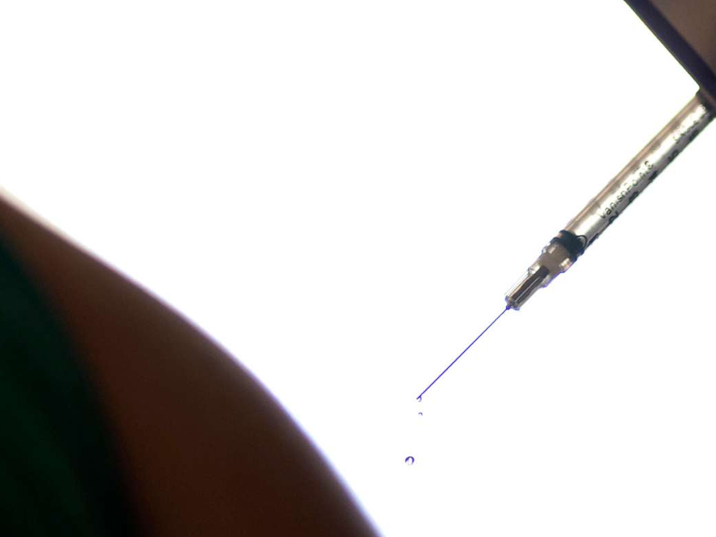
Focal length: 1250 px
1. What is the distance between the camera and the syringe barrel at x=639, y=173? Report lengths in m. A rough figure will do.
0.26 metres
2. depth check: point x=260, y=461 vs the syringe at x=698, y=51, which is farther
The syringe at x=698, y=51
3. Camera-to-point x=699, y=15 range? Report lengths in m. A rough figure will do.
0.23 metres
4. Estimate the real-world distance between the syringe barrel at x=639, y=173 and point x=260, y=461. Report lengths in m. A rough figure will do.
0.13 metres
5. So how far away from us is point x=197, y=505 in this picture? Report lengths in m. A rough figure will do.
0.14 metres
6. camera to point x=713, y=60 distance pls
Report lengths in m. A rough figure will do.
0.23 metres
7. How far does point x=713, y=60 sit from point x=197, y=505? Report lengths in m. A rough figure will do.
0.13 metres
